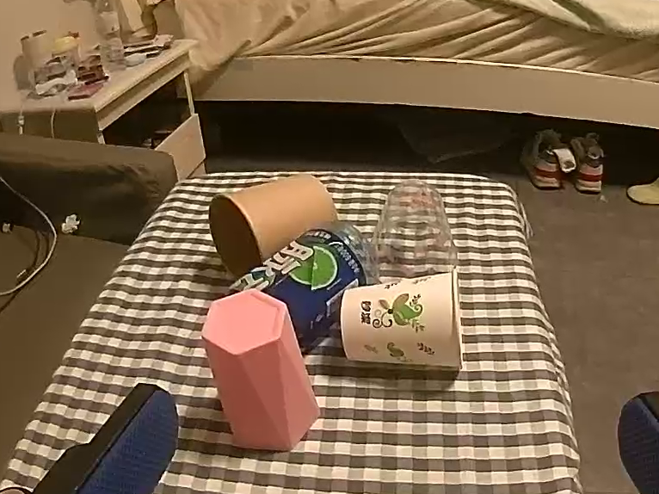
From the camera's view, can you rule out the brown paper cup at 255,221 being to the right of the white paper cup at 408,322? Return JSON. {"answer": "yes"}
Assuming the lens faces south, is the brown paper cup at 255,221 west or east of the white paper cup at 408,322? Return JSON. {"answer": "east"}
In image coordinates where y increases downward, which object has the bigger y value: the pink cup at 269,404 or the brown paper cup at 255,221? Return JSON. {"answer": "the pink cup"}
